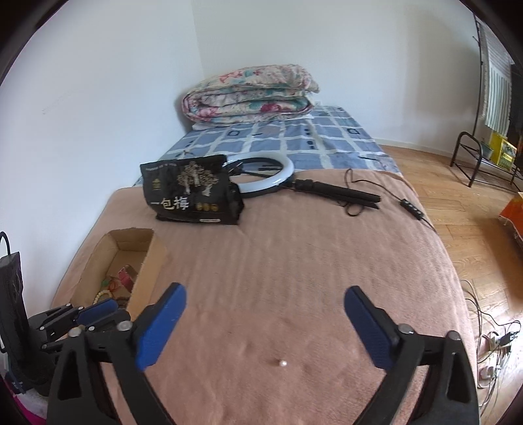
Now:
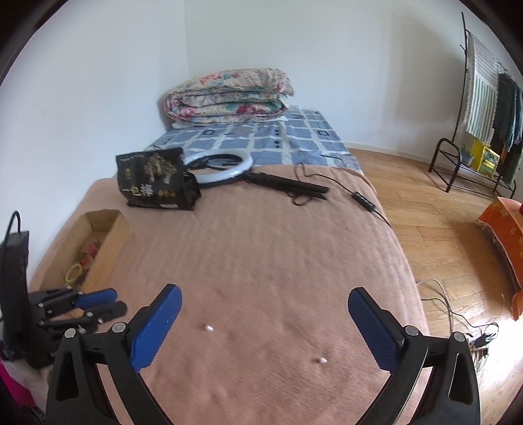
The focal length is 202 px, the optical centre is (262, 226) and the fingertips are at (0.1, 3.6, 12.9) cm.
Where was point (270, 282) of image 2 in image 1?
[340, 306]
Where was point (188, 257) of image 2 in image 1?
[244, 282]
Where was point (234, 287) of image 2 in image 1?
[303, 315]
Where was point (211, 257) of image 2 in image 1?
[272, 281]
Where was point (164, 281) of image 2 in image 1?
[220, 313]
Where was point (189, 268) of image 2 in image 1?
[247, 295]
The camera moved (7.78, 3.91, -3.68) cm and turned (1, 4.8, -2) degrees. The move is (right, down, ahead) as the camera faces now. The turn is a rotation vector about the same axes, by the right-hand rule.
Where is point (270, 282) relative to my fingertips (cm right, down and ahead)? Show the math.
Match in image 1: (340, 306)
Lens distortion: too large to triangulate
Estimated depth: about 31.4 cm
Right of the camera: about 1.3 cm
Down from the camera: about 9.0 cm
From the fingertips = (right, down, depth) - fingertips = (1.3, 9.0, 31.4) - (0.1, 3.6, 12.9) = (1.2, 5.4, 18.5) cm
Between the fingers? no
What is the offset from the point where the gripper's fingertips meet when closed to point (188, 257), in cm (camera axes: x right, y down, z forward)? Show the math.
Match in image 1: (244, 282)
Lens distortion: too large to triangulate
Estimated depth: about 35.5 cm
Right of the camera: about -13.9 cm
Down from the camera: about 5.8 cm
From the fingertips = (right, down, depth) - fingertips = (-13.9, 5.8, 35.5) - (0.1, 3.6, 12.9) = (-14.0, 2.2, 22.6) cm
Between the fingers? no
